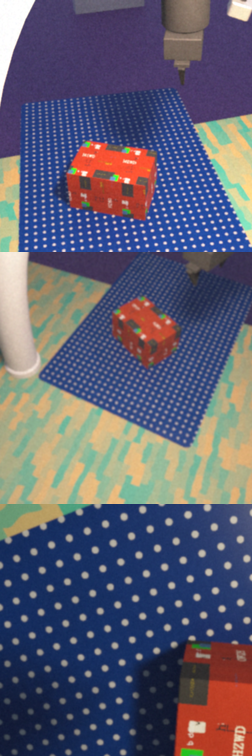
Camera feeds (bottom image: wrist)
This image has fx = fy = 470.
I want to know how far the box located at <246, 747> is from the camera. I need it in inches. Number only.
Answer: 13.0
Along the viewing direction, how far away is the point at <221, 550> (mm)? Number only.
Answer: 386
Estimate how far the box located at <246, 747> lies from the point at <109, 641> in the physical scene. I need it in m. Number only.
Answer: 0.157
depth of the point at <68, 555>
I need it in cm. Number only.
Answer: 41.2
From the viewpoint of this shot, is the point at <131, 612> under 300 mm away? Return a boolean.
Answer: false
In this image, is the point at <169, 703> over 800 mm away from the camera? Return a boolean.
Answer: false
